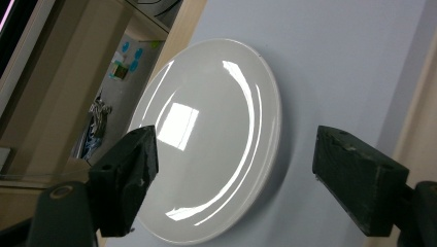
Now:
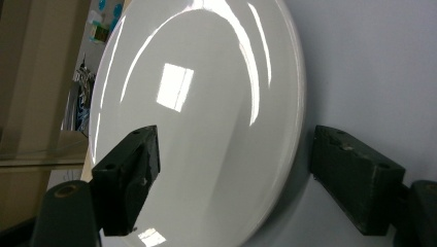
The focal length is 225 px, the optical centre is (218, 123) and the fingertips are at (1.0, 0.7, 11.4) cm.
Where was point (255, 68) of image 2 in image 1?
[252, 110]
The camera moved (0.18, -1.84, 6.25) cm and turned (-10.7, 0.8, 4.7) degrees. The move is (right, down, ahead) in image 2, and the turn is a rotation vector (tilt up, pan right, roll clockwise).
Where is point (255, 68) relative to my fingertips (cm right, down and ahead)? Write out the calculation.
In image 1: (252, 110)
Lens distortion: small
Without the rotation = (252, 110) rotated by (10.7, -0.8, -4.7) degrees = (247, 64)
Shift in x = 247 − 255 = -8 px, too small to triangulate
Depth by eye ≈ 13.3 cm
Right of the camera = (x − centre x) × depth ÷ focal length = (255 − 218) × 13.3 ÷ 225 = 2.2 cm
Down from the camera = (y − centre y) × depth ÷ focal length = (68 − 123) × 13.3 ÷ 225 = -3.3 cm
From the fingertips = (right, down, depth) − fingertips = (2.2, -3.3, 13.3) − (1.0, 0.7, 11.4) = (1.2, -4.0, 1.9) cm
Between the fingers? no
